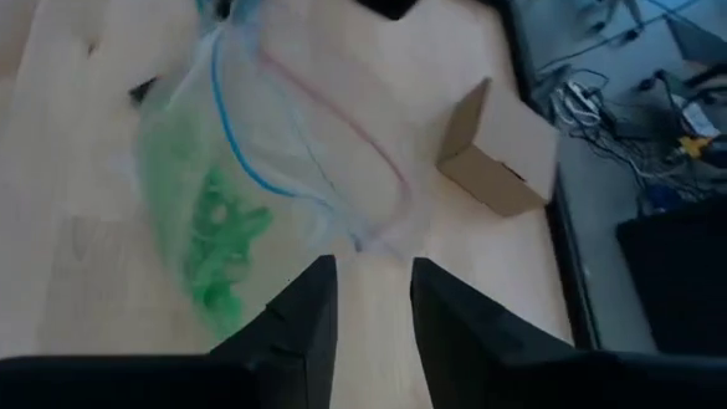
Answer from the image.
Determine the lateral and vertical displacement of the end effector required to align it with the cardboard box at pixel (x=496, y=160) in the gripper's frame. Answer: 14.2cm right, 3.6cm down
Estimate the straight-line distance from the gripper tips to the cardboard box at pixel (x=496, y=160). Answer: 31.3cm
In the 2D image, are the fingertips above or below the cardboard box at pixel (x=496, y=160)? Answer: below
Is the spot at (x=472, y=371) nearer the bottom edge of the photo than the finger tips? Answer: yes
